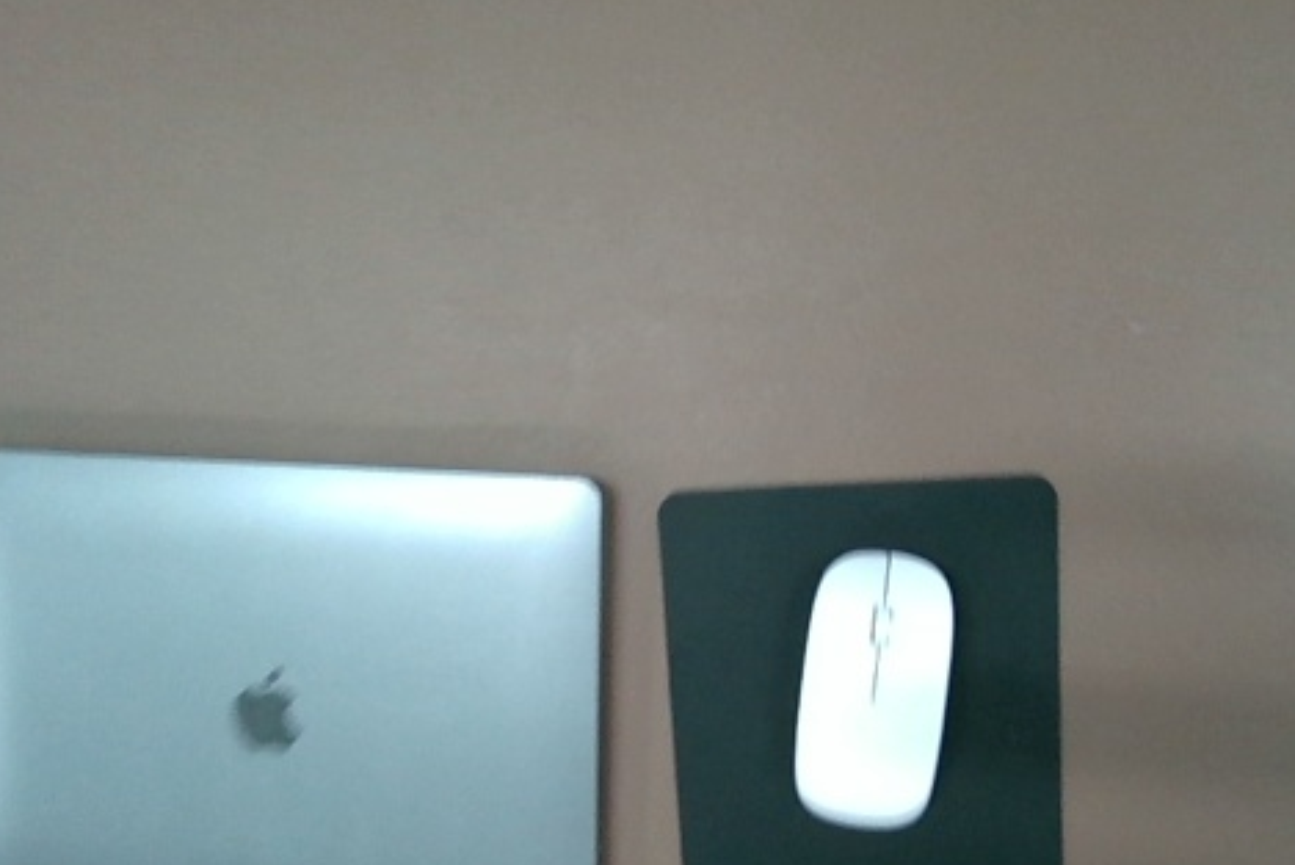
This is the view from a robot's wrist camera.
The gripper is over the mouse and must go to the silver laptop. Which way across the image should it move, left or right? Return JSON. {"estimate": "left"}
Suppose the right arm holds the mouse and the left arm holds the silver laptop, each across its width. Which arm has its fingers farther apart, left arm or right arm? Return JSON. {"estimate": "left arm"}
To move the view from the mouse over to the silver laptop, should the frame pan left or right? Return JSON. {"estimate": "left"}
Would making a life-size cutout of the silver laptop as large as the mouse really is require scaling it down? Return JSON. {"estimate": "yes"}
